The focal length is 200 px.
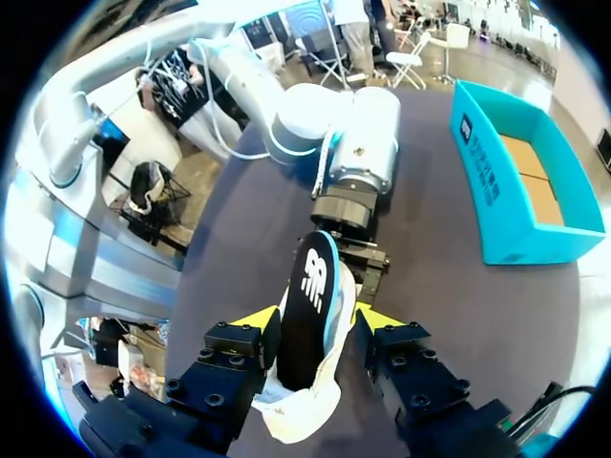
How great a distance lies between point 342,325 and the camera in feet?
0.673

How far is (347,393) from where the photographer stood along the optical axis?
0.748 ft

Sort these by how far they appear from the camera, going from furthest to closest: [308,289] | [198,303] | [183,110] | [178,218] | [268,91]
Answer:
[178,218]
[183,110]
[198,303]
[268,91]
[308,289]

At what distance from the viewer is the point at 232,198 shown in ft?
1.520

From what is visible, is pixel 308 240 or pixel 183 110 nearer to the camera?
pixel 308 240

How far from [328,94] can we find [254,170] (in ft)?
0.969

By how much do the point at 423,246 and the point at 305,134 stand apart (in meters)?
0.255

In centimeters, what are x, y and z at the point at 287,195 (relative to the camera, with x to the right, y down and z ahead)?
(-6.6, -8.3, 41.6)

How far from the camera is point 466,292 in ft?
0.792

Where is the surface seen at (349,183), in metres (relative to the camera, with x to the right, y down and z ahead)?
(0.042, -0.070, 0.267)

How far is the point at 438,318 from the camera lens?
24.1 centimetres

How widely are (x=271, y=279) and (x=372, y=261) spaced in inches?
7.27

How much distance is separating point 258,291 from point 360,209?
0.780 ft

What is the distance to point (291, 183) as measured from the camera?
0.426 m

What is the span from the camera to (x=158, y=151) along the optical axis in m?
2.050

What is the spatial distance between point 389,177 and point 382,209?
85 millimetres

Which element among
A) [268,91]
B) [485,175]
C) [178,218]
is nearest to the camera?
[485,175]

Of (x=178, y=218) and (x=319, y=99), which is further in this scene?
(x=178, y=218)

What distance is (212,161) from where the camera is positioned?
2043 millimetres

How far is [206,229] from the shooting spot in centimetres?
44.7

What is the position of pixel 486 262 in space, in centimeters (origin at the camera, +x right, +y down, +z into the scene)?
(27.4, 4.6, 24.3)

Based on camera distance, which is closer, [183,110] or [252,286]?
[252,286]

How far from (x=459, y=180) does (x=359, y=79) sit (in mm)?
2258
